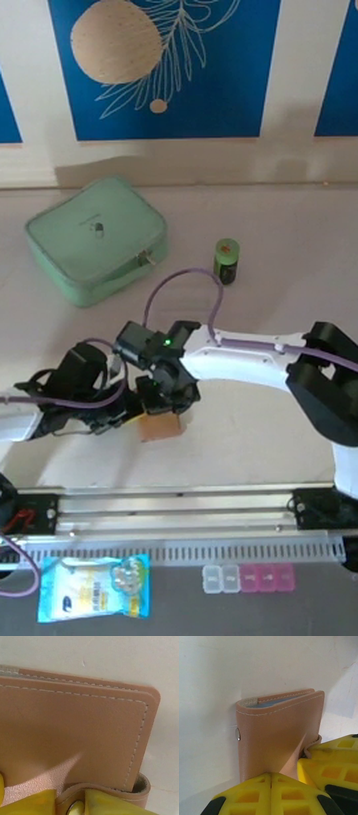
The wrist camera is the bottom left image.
[INFO] planar fingertip move to the holder near column 59, row 730: Left 5 millimetres / up 34 millimetres
